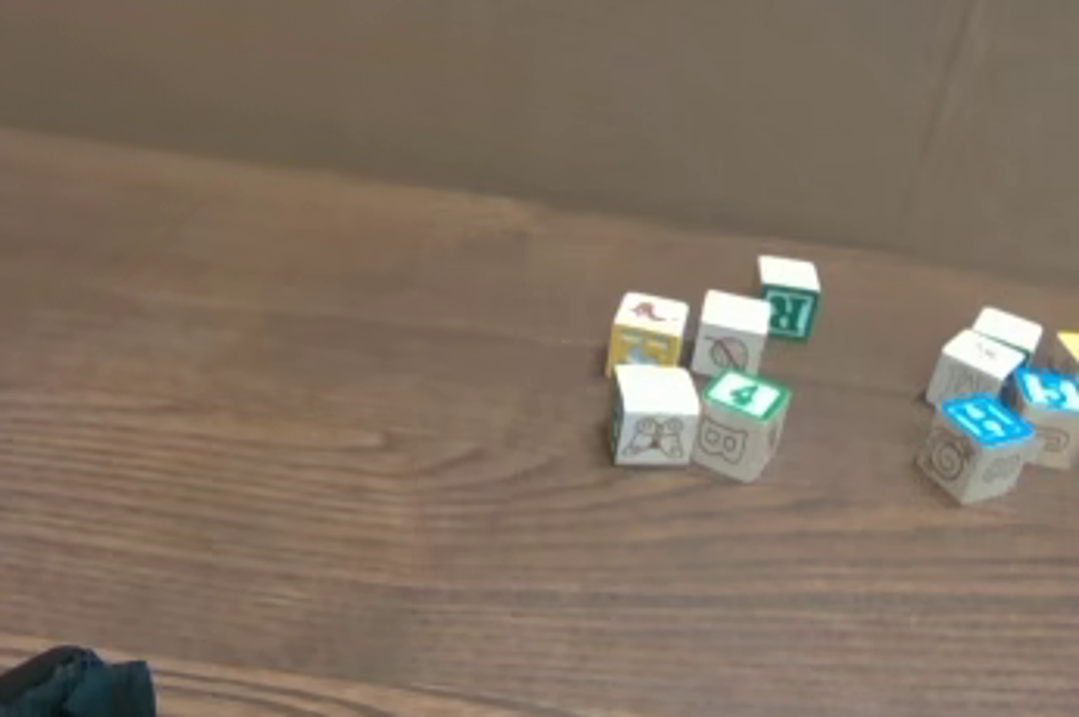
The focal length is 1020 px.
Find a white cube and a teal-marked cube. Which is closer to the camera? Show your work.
White cube: pixel (656, 413), depth ≈ 39.1 cm
Teal-marked cube: pixel (787, 275), depth ≈ 50.5 cm
Compare the depths: 39.1 < 50.5
Closer: white cube
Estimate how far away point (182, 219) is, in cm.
53.6
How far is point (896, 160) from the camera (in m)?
0.61
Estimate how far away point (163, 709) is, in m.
0.28
